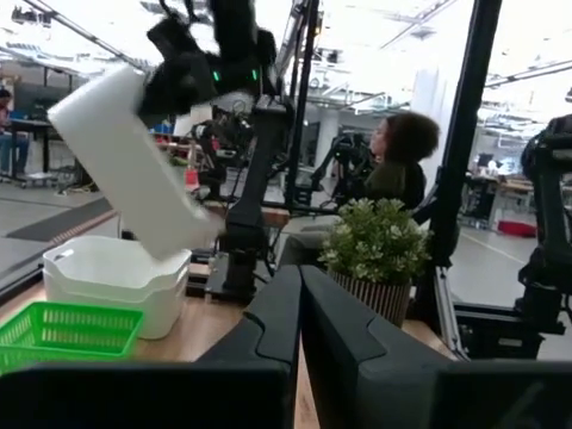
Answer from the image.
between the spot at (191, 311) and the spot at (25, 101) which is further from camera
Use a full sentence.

Depth comparison of the spot at (191, 311) and the spot at (25, 101): the farther is the spot at (25, 101).

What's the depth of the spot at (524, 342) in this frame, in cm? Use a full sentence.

The spot at (524, 342) has a depth from the camera of 77.7 centimeters.

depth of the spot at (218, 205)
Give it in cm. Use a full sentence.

The camera is separated from the spot at (218, 205) by 178.6 centimeters.

